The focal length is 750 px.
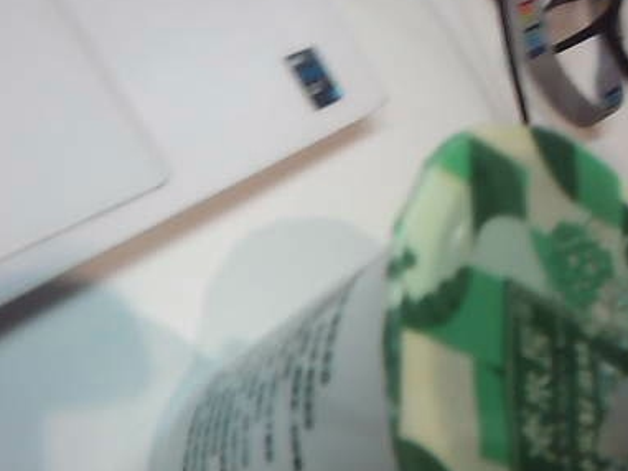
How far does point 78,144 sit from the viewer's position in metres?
0.167

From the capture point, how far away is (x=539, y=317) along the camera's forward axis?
0.323ft

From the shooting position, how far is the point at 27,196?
0.511ft

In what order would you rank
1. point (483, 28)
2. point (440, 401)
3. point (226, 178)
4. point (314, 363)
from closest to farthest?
point (440, 401) < point (314, 363) < point (226, 178) < point (483, 28)

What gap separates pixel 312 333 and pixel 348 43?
0.497 ft

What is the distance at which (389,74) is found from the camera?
0.262 m

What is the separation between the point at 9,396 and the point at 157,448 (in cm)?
3.1

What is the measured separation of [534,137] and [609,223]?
20mm

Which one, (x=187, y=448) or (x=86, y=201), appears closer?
(x=187, y=448)

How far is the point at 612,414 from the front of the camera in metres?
0.098

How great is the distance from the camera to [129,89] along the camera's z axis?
0.595ft

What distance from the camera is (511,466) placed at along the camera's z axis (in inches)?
3.30

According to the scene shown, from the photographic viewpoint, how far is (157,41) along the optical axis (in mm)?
192

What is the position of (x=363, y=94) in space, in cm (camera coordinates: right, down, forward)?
(1.6, -4.4, 23.6)

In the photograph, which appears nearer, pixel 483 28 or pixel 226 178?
pixel 226 178

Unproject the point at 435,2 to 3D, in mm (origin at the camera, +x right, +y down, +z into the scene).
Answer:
(48, -91, 298)

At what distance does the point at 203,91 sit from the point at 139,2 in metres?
0.025

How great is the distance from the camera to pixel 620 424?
3.82 inches

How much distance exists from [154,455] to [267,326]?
0.045 meters

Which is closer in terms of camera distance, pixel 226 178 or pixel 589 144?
pixel 226 178

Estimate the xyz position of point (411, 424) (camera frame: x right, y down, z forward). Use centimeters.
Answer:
(1.0, 2.0, 7.9)

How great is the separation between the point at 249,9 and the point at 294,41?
0.62 inches

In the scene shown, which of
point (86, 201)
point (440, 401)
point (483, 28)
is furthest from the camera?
point (483, 28)
